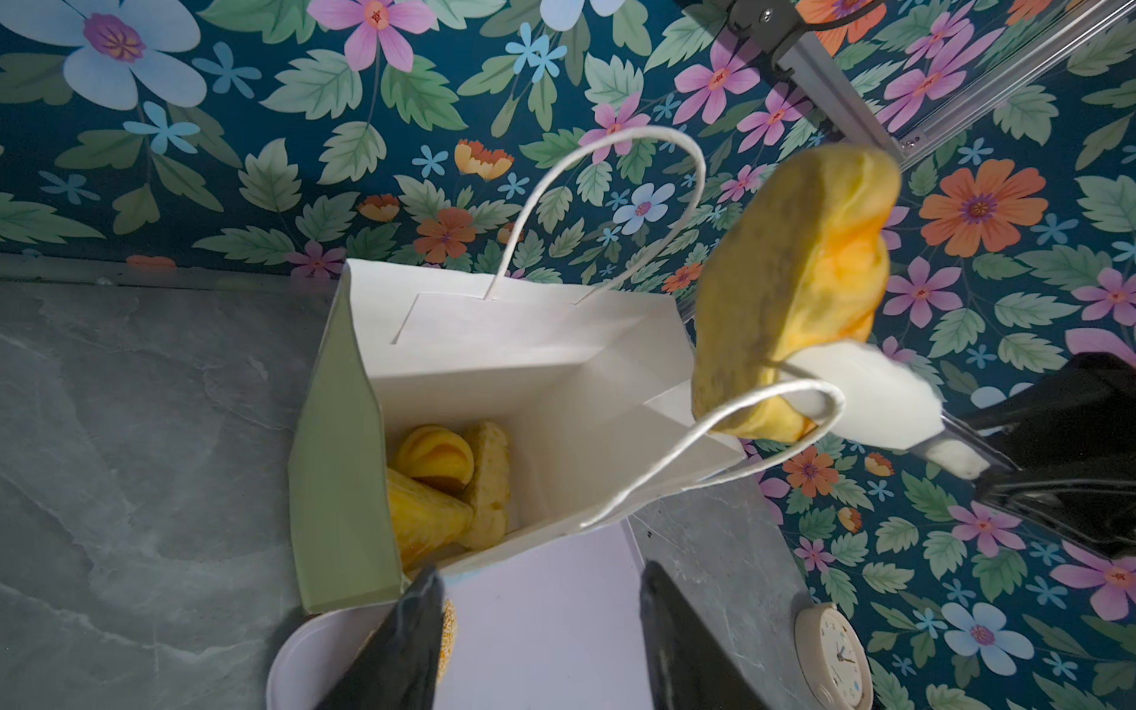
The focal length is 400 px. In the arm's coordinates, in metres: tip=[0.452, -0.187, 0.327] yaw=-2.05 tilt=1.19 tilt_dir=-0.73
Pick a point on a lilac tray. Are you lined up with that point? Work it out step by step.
Lilac tray: at (550, 632)
Going straight down, the gripper lands at: (321, 655)
Offset right in the picture ≈ 0.206 m
Offset up in the picture ≈ 0.022 m
Picture right, in the arm's axes = (cos(yaw), sin(yaw)) = (cos(-2.05), sin(-2.05)) = (-0.461, -0.887)
Picture up, in the arm's axes = (-sin(yaw), cos(yaw)) = (0.887, -0.461)
Move = offset right * picture right + offset up * picture up = 0.206 * (-0.461, -0.887) + 0.022 * (0.887, -0.461) = (-0.075, -0.193) m
Goal = tip + move = (0.452, -0.187) + (-0.075, -0.193) = (0.377, -0.380) m
Length of the move = sqrt((-0.075)^2 + (-0.193)^2) = 0.207 m
Lined up (within 0.02 m)? 0.207 >= 0.02, so no
